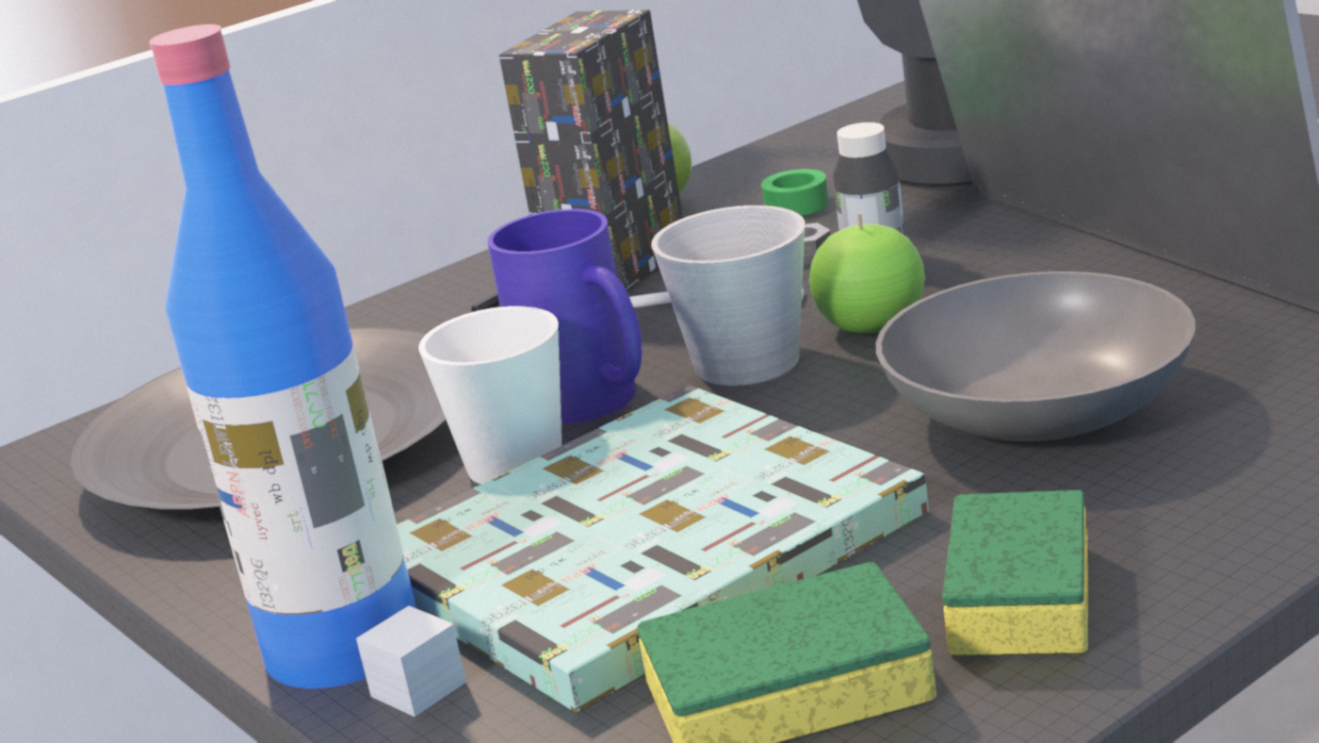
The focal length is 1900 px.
**Question:** The cup located at x=500, y=392 width? (in centimetres) Number only.
**Answer:** 6.6

**Question:** Compute the norm of the vector from the laptop located at x=1146, y=126 to the cup located at x=500, y=392. (in centimetres) Number only.
**Answer:** 42.3

**Question:** Tell which is farther away: the roll of tape located at x=796, y=190 or the cup located at x=500, y=392.
**Answer:** roll of tape

